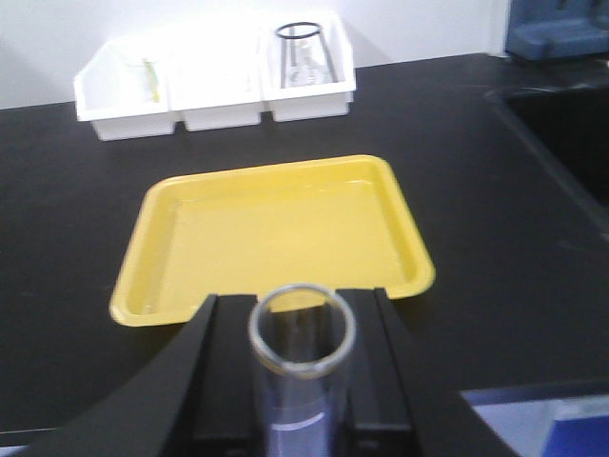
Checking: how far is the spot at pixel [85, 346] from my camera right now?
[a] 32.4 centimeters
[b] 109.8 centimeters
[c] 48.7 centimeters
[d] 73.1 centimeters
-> [c] 48.7 centimeters
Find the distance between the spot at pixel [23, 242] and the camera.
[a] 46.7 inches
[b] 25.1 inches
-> [b] 25.1 inches
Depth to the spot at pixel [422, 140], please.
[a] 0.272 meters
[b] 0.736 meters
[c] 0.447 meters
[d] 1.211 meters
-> [b] 0.736 meters
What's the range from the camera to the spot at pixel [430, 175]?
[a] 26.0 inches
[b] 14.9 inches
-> [a] 26.0 inches
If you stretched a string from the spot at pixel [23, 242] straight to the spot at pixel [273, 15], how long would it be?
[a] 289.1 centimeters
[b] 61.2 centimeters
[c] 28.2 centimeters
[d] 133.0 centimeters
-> [b] 61.2 centimeters
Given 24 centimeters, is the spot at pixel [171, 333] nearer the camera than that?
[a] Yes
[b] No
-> [b] No
